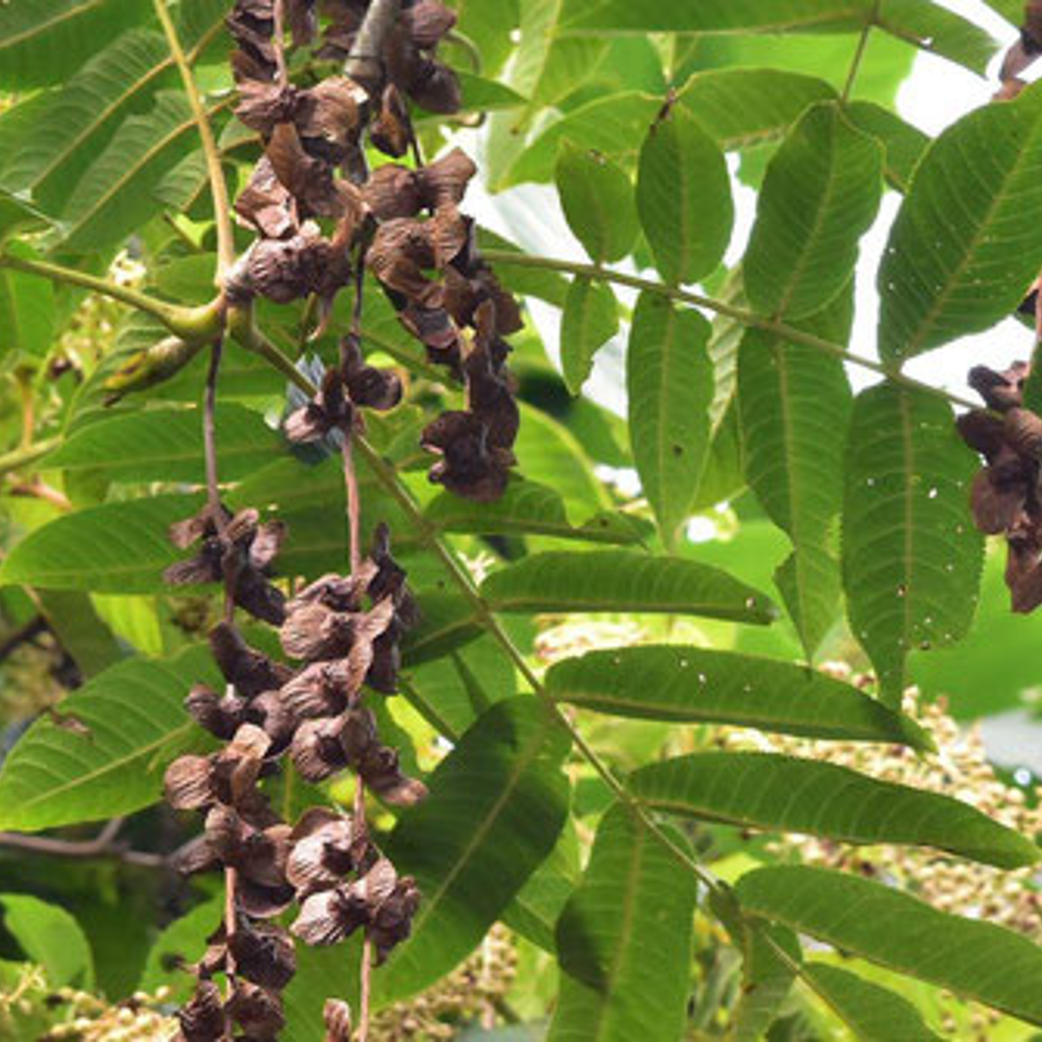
- Estimate the physical length of the green leaflet at pixel [822, 804] from the picture.
- 95 mm
- What's the camera's distance to the green leaflet at pixel [822, 804]?
- 716 mm
